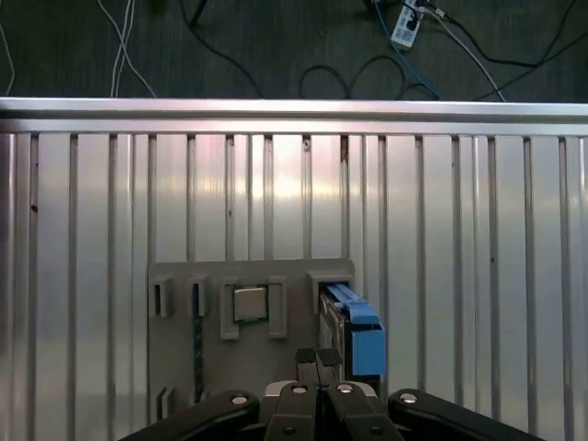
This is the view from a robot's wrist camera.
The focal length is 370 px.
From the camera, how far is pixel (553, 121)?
39.2 cm
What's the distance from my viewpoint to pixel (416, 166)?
39.1 cm
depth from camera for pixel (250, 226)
38.0 cm
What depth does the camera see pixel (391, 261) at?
38.3 cm
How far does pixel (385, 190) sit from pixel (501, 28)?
127.2 cm
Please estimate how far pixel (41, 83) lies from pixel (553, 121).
142.9 cm
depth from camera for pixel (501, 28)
127.0 cm
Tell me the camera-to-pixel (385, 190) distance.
38.7 cm
